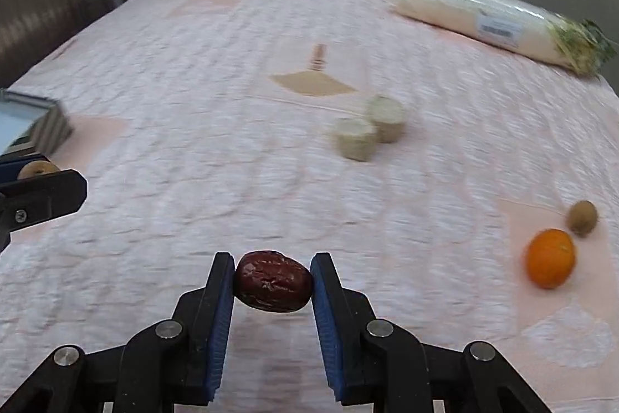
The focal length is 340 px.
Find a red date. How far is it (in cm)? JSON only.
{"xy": [270, 283], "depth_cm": 10.2}
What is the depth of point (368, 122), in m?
0.23
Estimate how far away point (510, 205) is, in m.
0.19
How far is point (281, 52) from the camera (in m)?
0.34
